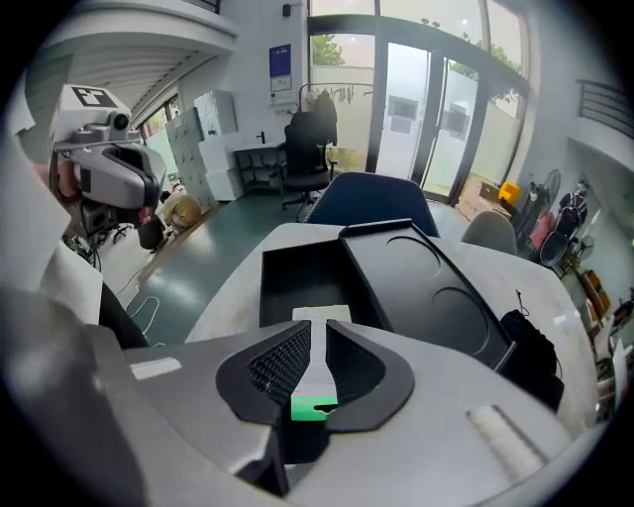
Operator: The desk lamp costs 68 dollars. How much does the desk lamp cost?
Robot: The desk lamp costs 68 dollars.
Operator: Quick one: how much further out is the spot at 178,260 than the spot at 214,328?
Robot: 1.15m
Operator: please estimate depth for the package at 318,341
Robot: 0.16m
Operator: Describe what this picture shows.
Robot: A gripper holds a pale object with a green end over a light table with black trays on it, in a bright room with chairs, glass doors and a white robot arm at the left.
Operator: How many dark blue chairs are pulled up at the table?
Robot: There is one dark blue chair at the table.
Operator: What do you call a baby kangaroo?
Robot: A joey.
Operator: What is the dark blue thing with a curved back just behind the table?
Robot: A chair.
